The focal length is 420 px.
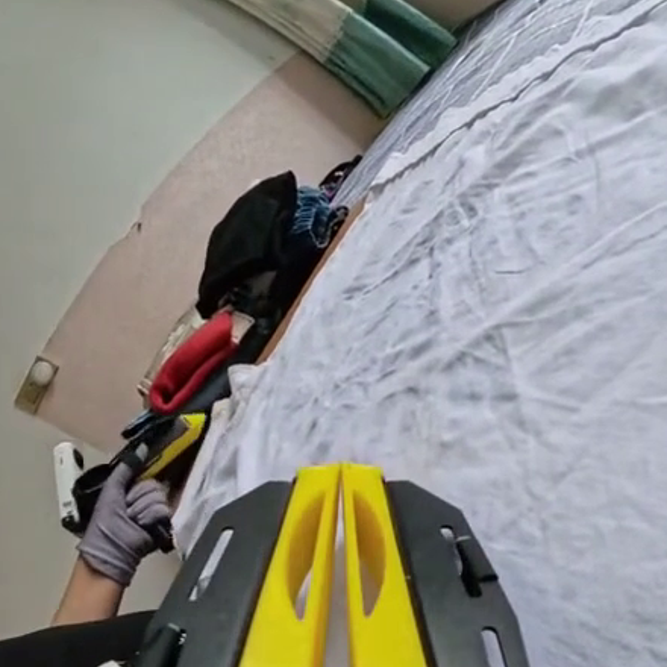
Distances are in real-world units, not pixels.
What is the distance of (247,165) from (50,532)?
1.938 m

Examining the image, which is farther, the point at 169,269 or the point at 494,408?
the point at 169,269

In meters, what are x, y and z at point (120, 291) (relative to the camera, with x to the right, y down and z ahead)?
(-0.939, -0.230, 1.827)

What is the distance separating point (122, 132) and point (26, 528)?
6.163ft

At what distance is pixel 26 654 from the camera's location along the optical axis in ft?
0.806

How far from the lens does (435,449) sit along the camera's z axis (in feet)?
0.756

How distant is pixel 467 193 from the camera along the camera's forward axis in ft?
1.458

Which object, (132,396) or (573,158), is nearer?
(573,158)

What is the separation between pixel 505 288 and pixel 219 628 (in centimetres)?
26.5

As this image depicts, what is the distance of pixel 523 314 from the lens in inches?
9.50

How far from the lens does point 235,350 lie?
2.996 feet

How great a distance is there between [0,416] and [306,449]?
1788 millimetres

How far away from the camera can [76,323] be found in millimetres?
1723

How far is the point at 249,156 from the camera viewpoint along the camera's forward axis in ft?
7.208

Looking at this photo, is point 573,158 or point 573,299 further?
point 573,158

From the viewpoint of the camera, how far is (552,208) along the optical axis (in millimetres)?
288

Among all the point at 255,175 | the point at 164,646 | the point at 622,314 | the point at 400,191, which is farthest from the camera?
the point at 255,175

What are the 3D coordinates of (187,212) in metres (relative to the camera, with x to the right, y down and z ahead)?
(-0.687, -0.602, 2.021)

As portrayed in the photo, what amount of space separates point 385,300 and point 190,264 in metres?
1.705

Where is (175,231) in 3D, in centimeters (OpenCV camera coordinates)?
(-73.2, -50.9, 198.0)

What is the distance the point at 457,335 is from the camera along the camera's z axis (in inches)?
11.40

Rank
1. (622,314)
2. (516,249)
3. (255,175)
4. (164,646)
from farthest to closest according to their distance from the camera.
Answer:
(255,175) > (516,249) > (622,314) > (164,646)
